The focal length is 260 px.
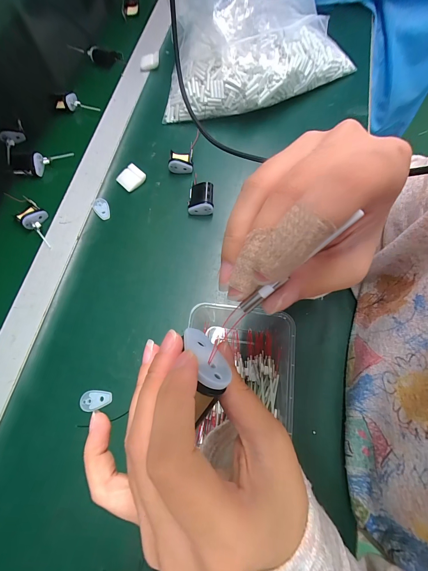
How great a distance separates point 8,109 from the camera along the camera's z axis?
43.8 centimetres

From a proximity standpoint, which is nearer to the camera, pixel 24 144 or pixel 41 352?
pixel 41 352

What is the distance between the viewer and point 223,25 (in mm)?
365

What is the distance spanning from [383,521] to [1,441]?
15.59 inches

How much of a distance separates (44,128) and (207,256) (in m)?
0.387

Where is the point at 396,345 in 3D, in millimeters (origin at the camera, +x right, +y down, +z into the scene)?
(158, 52, 225)

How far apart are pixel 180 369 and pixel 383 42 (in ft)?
2.695

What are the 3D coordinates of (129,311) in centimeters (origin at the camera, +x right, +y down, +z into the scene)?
(-11.1, 3.4, 34.0)

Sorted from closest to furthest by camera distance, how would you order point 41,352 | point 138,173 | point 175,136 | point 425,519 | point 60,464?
point 425,519 → point 60,464 → point 41,352 → point 138,173 → point 175,136

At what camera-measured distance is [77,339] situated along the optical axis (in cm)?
33.0

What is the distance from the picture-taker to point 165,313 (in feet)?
1.104

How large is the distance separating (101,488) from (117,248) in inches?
11.80

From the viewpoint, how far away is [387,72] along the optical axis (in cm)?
58.6

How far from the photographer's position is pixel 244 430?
12.1 cm

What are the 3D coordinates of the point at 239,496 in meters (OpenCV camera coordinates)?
(0.009, 0.075, 0.093)

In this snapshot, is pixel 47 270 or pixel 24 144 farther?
pixel 24 144

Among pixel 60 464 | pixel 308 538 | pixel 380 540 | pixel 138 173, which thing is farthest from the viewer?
pixel 138 173

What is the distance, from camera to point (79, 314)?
0.340 metres

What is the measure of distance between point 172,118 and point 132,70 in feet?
0.480

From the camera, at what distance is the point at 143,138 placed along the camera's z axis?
43.6cm

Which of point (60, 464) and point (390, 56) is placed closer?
point (60, 464)

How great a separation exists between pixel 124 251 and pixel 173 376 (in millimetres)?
303

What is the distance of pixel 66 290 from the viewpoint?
0.349 metres
